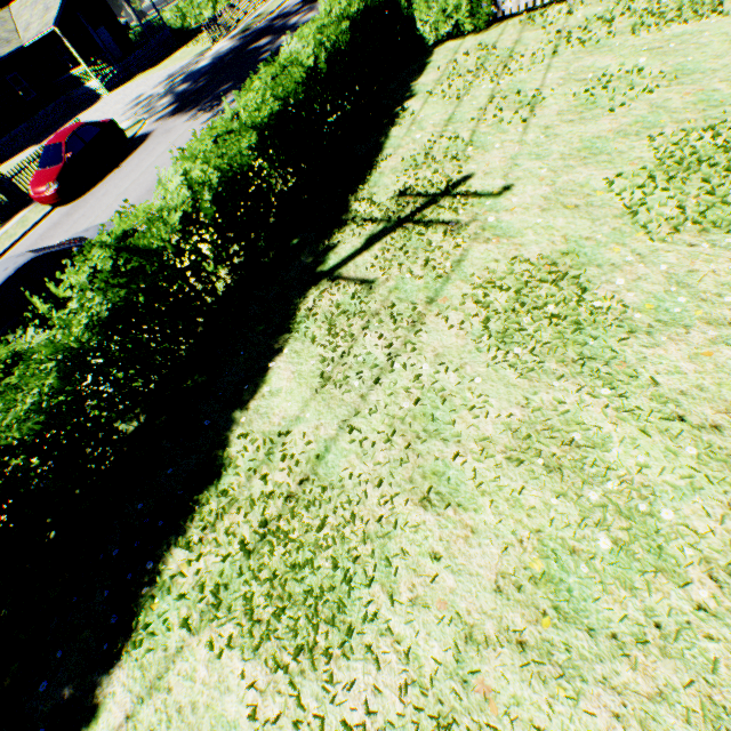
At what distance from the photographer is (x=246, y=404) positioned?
17.6 ft

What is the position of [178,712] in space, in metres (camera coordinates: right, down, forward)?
(-1.76, 3.26, 3.44)

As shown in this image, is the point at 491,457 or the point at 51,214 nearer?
the point at 491,457

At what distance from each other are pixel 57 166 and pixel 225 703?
19140 millimetres

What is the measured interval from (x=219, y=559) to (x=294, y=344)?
304 cm

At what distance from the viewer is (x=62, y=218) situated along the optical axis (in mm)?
14078

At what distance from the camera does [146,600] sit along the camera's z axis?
4137mm

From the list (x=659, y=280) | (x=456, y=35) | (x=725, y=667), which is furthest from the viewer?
(x=456, y=35)

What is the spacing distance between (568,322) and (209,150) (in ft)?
20.7

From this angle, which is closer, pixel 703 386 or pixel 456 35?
pixel 703 386

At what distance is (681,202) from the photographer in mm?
4789

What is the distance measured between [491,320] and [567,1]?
425 inches

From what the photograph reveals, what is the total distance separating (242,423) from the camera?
204 inches

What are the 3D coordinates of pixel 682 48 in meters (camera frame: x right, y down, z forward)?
(5.85, -5.85, 6.75)

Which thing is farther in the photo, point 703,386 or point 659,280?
point 659,280

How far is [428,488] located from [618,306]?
10.0 ft

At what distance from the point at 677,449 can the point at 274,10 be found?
34.6 metres

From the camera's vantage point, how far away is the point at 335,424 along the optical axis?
4.60 metres

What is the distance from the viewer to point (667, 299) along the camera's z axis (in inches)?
162

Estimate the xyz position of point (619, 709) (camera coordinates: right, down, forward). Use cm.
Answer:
(177, 241, 255)

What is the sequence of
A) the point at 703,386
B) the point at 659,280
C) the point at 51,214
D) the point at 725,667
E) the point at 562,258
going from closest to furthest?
the point at 725,667 → the point at 703,386 → the point at 659,280 → the point at 562,258 → the point at 51,214

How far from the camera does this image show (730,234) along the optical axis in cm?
430

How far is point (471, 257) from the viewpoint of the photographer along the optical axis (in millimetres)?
5527
